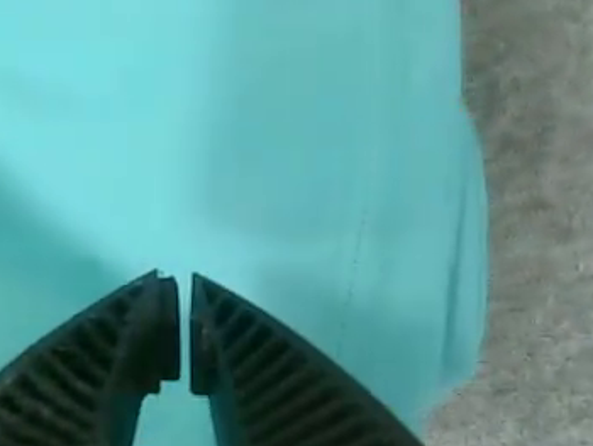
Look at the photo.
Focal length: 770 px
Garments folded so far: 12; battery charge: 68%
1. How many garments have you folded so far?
I've folded 12 garments so far.
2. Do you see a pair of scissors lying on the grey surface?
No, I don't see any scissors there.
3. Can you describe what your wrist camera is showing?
A smooth teal cloth lies on a rough grey surface, with the two dark ridged fingers of my gripper at the bottom of the view.
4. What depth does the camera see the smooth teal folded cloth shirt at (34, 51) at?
Around 15.7 centimetres.
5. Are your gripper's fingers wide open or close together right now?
They're close together, with only a narrow gap between the tips.
